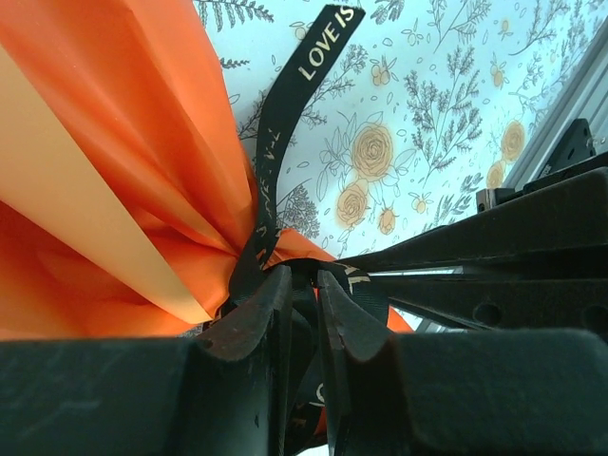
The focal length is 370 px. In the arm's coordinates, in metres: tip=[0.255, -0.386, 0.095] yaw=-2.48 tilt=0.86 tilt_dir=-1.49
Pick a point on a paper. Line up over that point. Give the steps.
Paper: pixel (114, 123)
Spot straight below the gripper: (264, 256)
Gap right in the picture ≈ -0.061 m
Gap up in the picture ≈ 0.059 m
Picture right, in the arm's axes = (cos(yaw), sin(yaw)) = (cos(-2.48), sin(-2.48)) = (-0.789, -0.614)
Picture up, in the arm's axes = (-sin(yaw), cos(yaw)) = (0.614, -0.789)
Move = gap right × picture right + gap up × picture up = -0.061 × (-0.789, -0.614) + 0.059 × (0.614, -0.789) = (0.084, -0.009) m
Goal = tip + move = (0.255, -0.386) + (0.084, -0.009) = (0.339, -0.395) m
Length of the move = √(0.084² + (-0.009)²) = 0.084 m
Lined up to begin with (within 0.02 m)? 0.084 ≥ 0.02, so no
